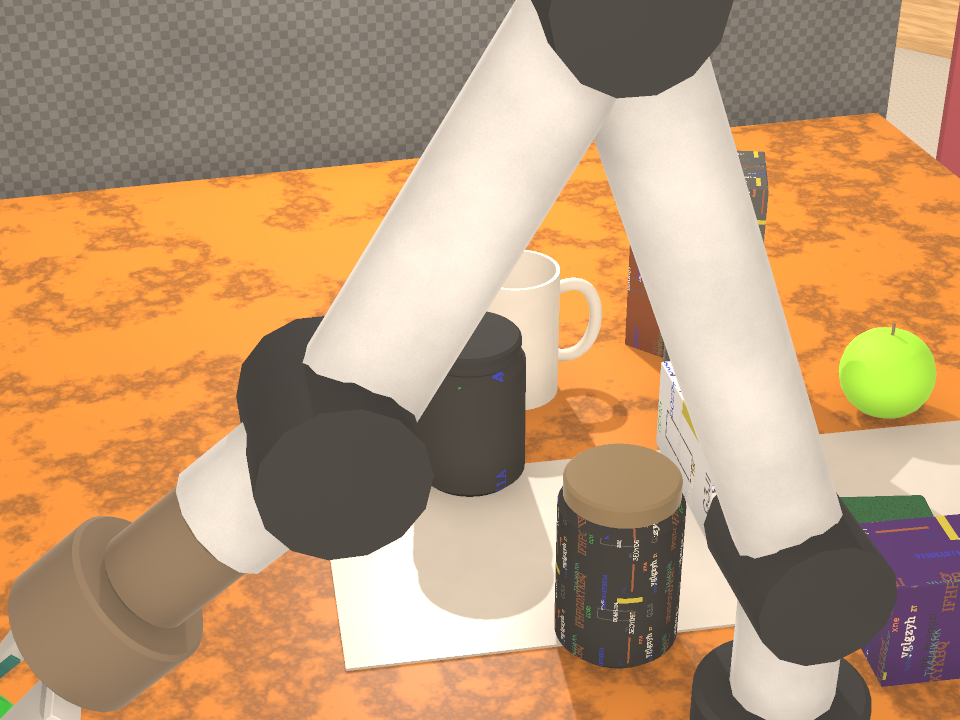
> Please compare the jar @ (479, 414) and the spot at pixel (613, 21) and say which is nearer to the camera.
The spot at pixel (613, 21)
> What's the depth of the spot at pixel (660, 593) in this frame? In mm, please.
Approx. 948 millimetres
> How far away does the spot at pixel (127, 10) sit from the point where this was shot? In mm, please.
Approx. 1525 millimetres
